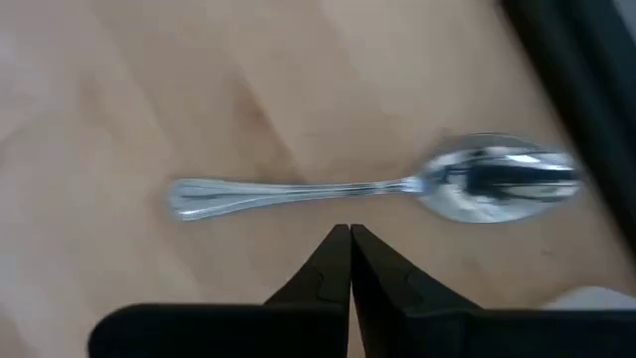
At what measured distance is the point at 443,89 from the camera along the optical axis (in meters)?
0.142

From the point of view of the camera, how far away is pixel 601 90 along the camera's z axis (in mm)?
124

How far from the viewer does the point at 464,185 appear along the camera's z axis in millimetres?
146

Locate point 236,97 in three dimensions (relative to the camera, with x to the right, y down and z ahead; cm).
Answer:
(-4.0, -3.9, 15.4)

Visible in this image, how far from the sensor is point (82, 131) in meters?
0.165

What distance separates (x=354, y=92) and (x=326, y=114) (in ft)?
0.053

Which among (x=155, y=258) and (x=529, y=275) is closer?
(x=529, y=275)

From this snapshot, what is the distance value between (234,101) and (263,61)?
0.078ft

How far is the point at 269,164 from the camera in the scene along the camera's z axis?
0.156 meters

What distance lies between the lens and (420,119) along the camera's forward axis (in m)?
0.145

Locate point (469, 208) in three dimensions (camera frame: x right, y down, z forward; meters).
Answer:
(0.068, 0.013, 0.147)

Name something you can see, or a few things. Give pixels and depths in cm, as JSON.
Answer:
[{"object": "spoon", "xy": [373, 189], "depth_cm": 15.2}]

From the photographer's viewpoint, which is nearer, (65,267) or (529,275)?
(529,275)

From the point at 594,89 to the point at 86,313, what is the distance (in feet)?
0.879

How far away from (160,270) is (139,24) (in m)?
0.125

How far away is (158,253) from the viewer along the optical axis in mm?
169

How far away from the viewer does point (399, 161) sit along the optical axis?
14.9 centimetres

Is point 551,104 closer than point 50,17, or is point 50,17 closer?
point 551,104
